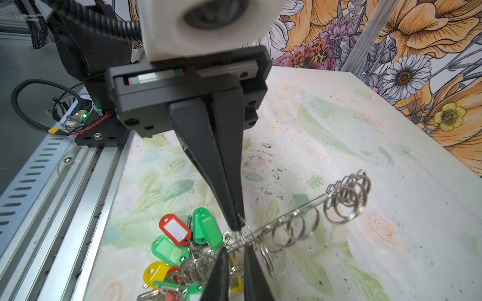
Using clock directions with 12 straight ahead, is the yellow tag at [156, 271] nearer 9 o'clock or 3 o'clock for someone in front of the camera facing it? 3 o'clock
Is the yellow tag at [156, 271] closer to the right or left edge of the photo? left
